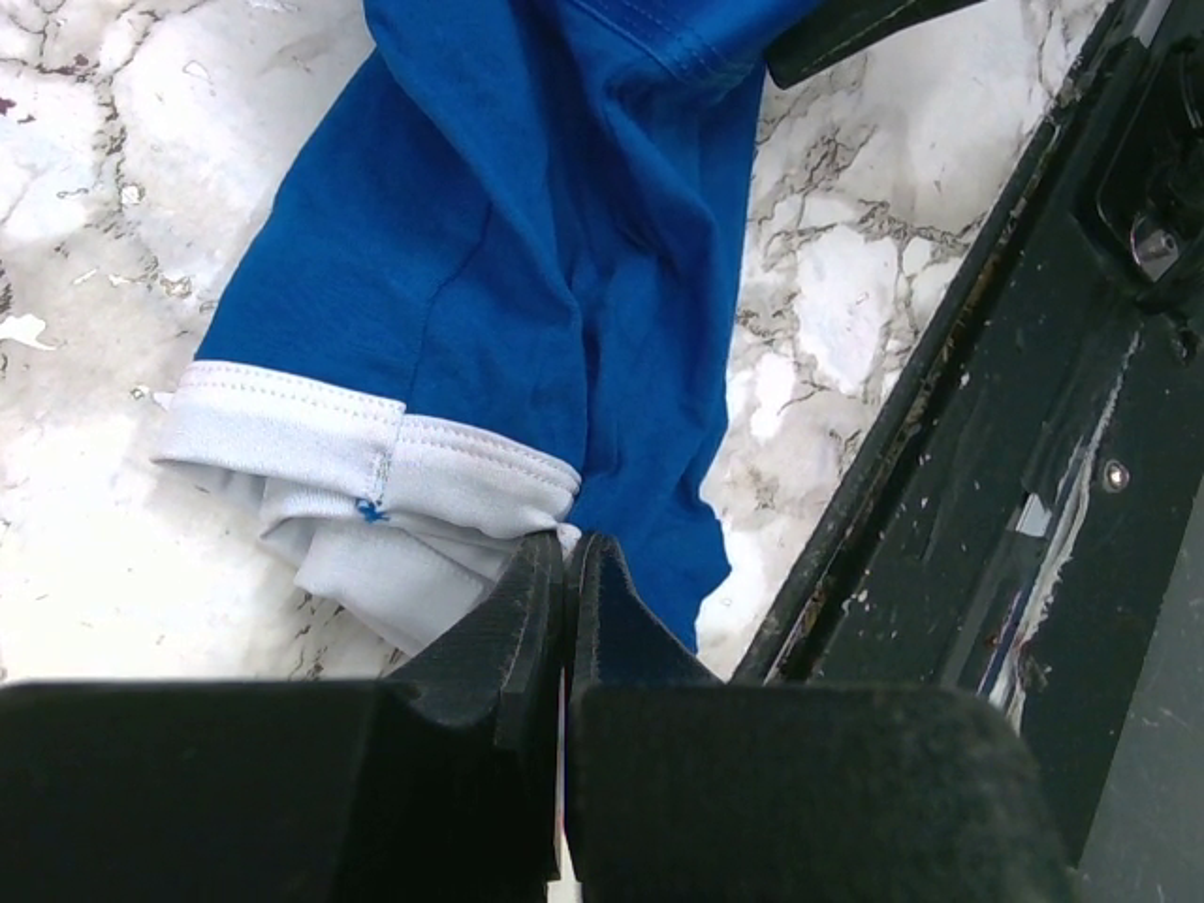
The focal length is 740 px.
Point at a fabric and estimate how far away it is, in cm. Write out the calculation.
Position in the image: (461, 356)
Endpoints: (239, 270), (729, 343)
Span in the image = √((729 − 239)² + (343 − 270)²) = 495 px
Actual span ≈ 10.6 cm
Distance from the camera = focal length × actual span / span in the image = 740 × 10.6 / 495 = 15.8 cm
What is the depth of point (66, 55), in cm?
15.3
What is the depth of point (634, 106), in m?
0.159
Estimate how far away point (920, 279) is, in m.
0.248
